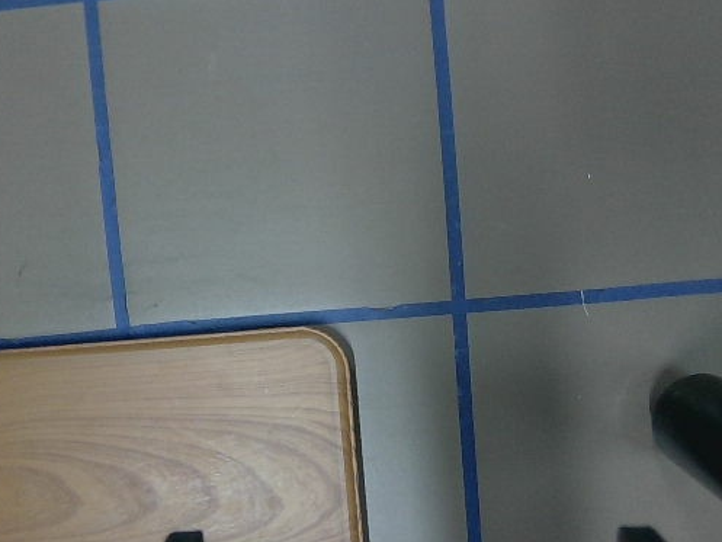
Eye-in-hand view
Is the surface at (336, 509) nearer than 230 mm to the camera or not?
nope
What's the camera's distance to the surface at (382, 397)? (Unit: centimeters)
About 48.3 cm from the camera.
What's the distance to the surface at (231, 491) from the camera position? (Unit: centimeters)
48.5 cm, roughly.
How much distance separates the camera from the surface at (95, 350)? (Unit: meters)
It's about 0.486 m away.
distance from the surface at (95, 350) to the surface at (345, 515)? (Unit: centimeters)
That's roughly 21.8 cm.
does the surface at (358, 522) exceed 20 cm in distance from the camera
yep
